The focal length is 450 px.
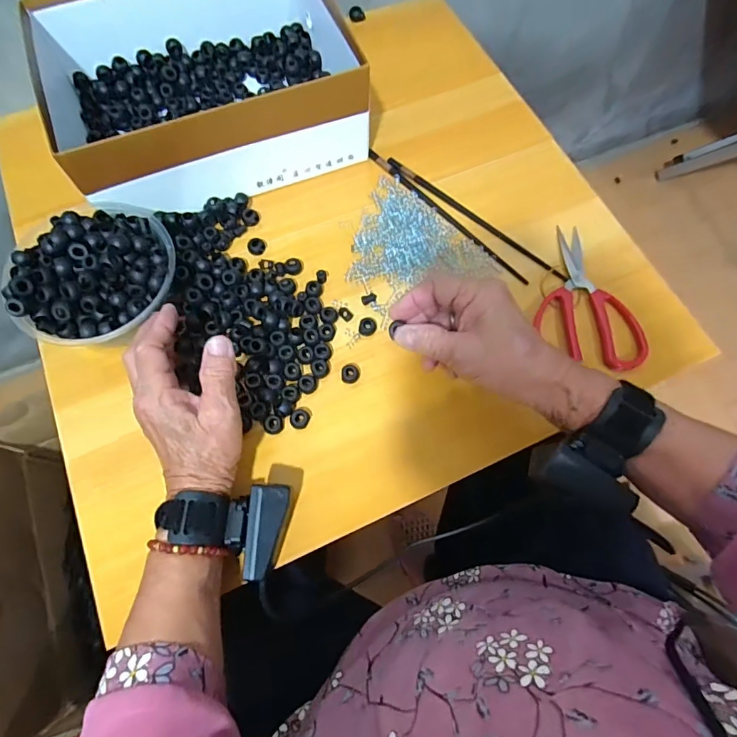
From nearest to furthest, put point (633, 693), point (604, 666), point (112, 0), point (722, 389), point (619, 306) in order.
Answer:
1. point (633, 693)
2. point (604, 666)
3. point (619, 306)
4. point (112, 0)
5. point (722, 389)

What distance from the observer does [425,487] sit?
0.394 m

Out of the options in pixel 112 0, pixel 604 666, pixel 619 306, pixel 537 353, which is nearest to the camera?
pixel 604 666

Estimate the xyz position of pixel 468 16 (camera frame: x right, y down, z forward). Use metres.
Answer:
(0.152, -0.535, 0.684)

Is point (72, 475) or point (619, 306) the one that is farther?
point (619, 306)

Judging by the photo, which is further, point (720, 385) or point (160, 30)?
point (720, 385)

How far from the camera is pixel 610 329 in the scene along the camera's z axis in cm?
44.2

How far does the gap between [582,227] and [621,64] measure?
0.701 m

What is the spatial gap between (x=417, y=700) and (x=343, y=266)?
0.369m

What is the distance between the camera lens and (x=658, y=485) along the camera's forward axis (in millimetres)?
313

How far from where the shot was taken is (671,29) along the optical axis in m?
0.885

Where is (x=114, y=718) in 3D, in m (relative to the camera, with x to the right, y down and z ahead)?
(-0.141, 0.194, 0.250)

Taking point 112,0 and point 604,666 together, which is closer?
point 604,666

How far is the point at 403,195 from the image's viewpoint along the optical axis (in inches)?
19.33

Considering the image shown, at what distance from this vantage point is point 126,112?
51.1 centimetres

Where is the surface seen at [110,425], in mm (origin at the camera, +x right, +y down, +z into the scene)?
(-242, 54, 424)

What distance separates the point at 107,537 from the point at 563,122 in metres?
1.158

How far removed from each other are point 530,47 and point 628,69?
305 millimetres

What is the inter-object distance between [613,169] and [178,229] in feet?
3.870

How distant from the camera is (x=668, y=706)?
0.220m

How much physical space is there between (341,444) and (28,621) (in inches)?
23.35

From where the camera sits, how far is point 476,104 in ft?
1.805

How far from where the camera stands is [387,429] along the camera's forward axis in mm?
406
